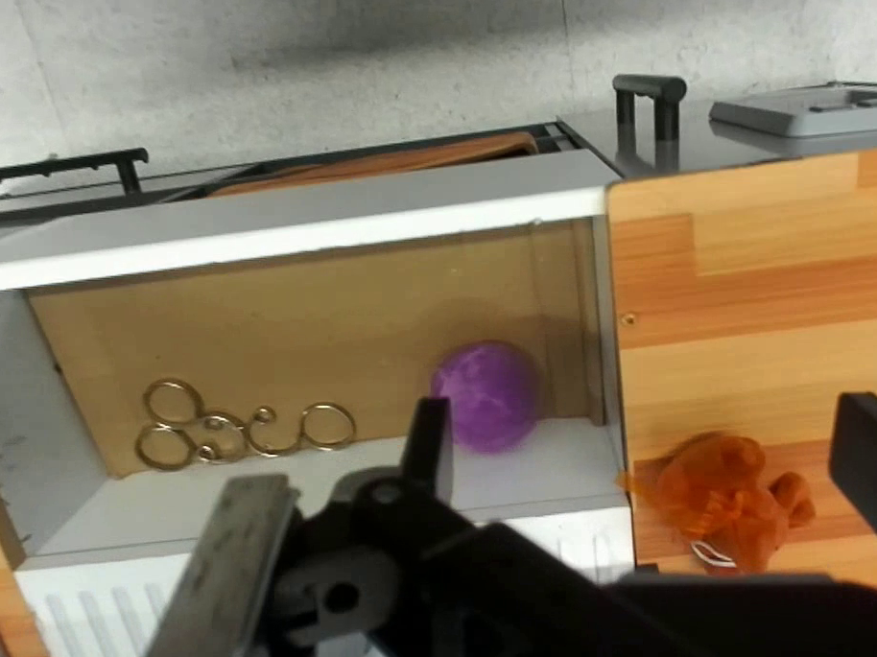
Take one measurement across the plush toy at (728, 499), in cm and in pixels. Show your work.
True size ≈ 6.6 cm
Endpoints: (673, 449), (781, 547)
Size in pixels = √((781 - 673)² + (547 - 449)²) = 146 px
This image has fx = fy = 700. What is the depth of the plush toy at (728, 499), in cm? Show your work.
Distance from the camera = focal length × true size / size in pixels = 700 × 6.6 / 146 = 31.6 cm
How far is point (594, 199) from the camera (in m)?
0.317
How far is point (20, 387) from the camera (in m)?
0.407
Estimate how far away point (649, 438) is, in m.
0.352
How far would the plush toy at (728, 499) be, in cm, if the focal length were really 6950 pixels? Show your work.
Distance from the camera = focal length × true size / size in pixels = 6950 × 6.6 / 146 = 314.2 cm
